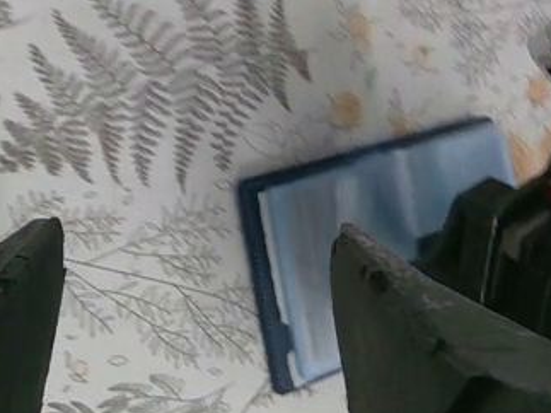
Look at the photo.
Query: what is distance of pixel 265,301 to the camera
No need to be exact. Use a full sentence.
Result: From the viewpoint of this photo, pixel 265,301 is 34 centimetres away.
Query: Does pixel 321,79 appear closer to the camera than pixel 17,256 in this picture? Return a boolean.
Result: false
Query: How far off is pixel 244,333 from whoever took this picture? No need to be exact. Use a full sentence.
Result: The camera is separated from pixel 244,333 by 34 centimetres.
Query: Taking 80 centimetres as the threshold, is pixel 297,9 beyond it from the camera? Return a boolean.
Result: false
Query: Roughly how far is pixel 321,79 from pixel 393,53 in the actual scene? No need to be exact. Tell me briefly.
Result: Straight-line distance, pixel 321,79 to pixel 393,53: 5 centimetres.
